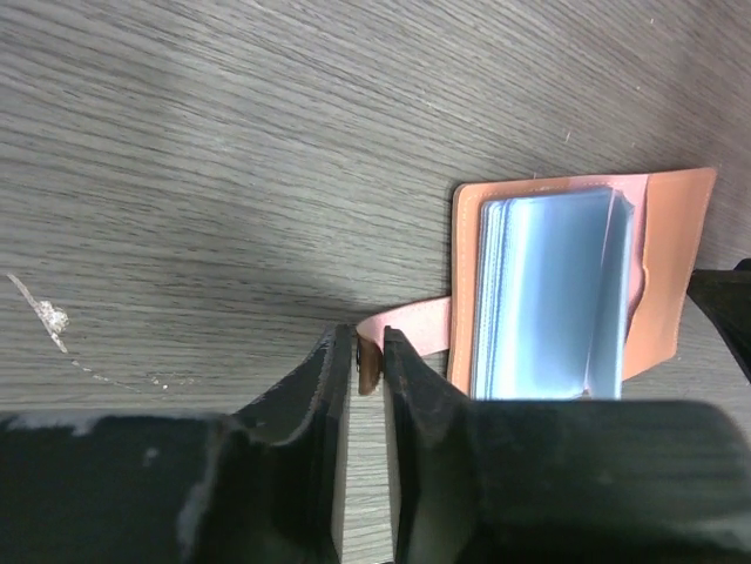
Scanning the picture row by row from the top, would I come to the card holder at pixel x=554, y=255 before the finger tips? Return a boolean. True.
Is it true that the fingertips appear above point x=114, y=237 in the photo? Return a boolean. False.
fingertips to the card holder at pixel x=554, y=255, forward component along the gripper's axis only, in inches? Approximately 1.6 in.
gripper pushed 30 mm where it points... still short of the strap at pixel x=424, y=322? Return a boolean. False
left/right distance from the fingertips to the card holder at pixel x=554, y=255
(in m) Maybe 0.073 m to the right.
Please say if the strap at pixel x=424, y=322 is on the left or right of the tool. Right, I think.
